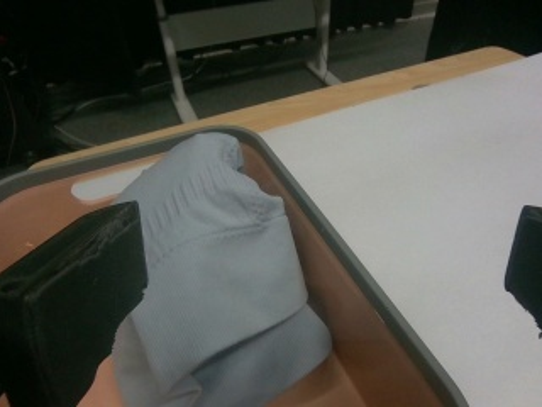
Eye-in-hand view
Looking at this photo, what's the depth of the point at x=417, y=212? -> 33.3 cm
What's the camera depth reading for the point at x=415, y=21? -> 251.6 cm
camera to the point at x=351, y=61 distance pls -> 201.7 cm
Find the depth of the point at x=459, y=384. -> 22.3 cm
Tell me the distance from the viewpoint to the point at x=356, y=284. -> 18.9 cm
